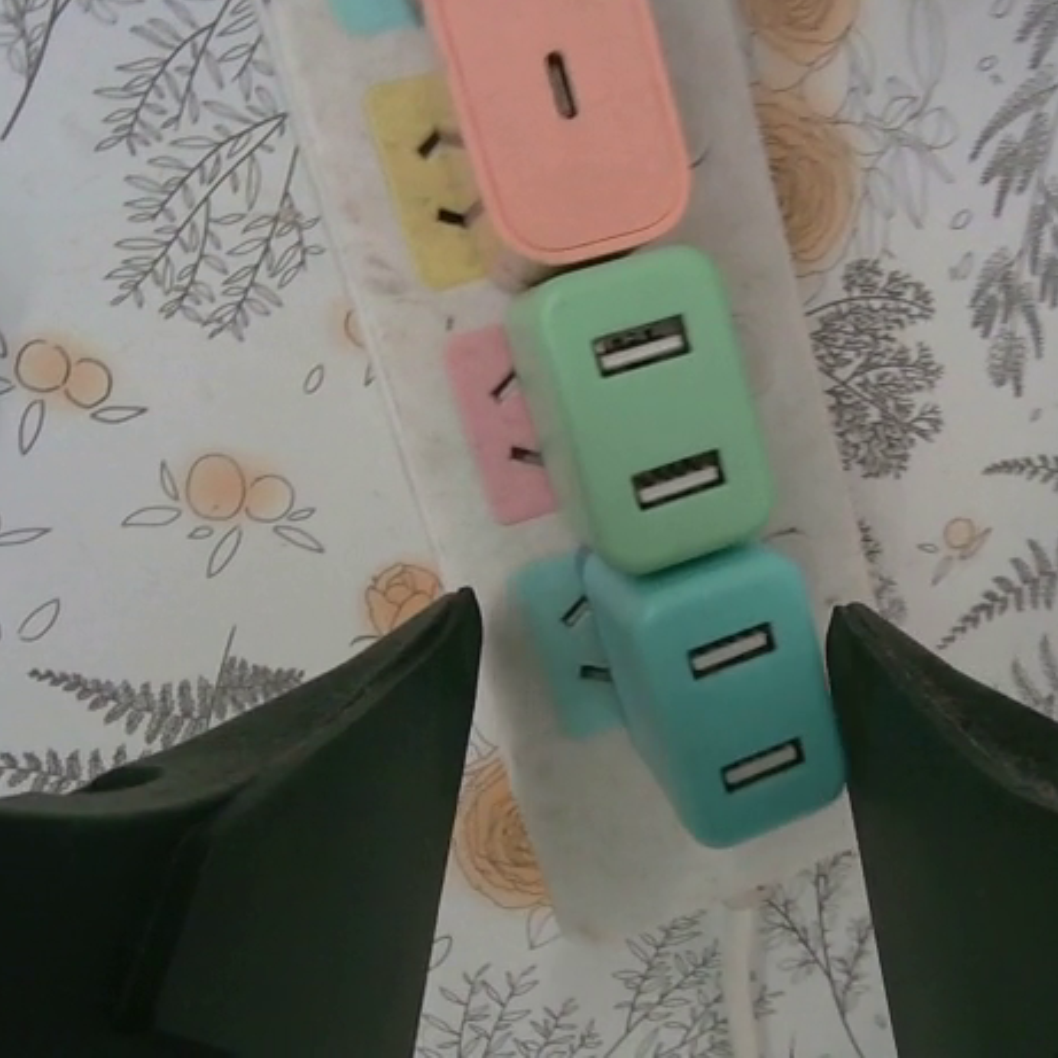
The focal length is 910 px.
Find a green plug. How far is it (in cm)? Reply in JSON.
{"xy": [648, 405], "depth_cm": 11.5}
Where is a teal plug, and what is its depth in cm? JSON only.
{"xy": [714, 691], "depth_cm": 12.3}
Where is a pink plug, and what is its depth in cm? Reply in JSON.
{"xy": [556, 104], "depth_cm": 11.3}
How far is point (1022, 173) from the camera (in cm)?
20.7
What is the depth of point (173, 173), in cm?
16.8
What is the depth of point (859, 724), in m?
0.123
